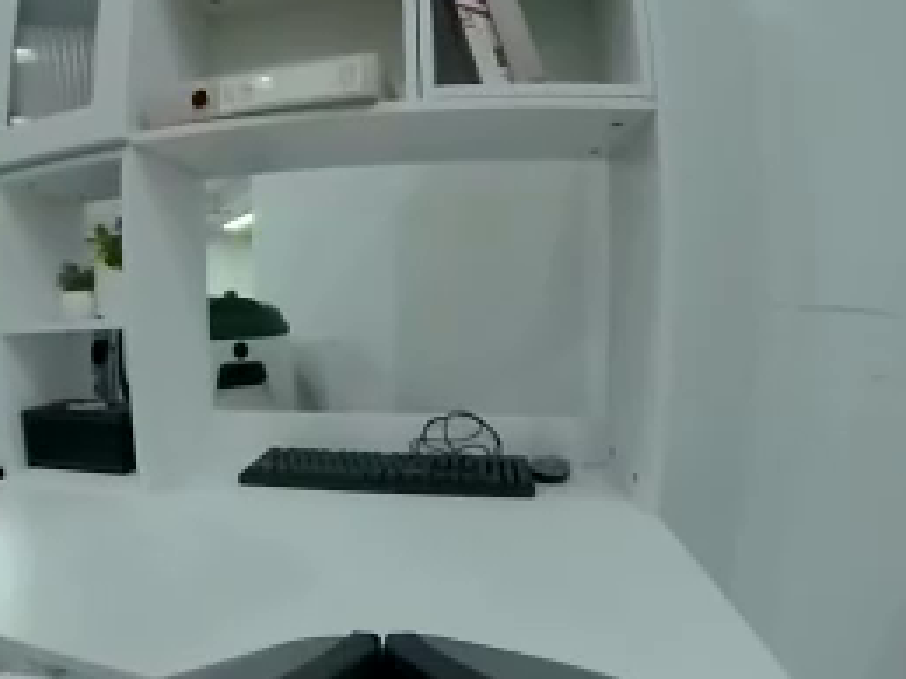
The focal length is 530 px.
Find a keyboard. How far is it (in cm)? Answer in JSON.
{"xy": [299, 470], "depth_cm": 75.6}
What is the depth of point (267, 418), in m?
0.920
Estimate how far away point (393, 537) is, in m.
0.581
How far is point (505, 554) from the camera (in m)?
0.536
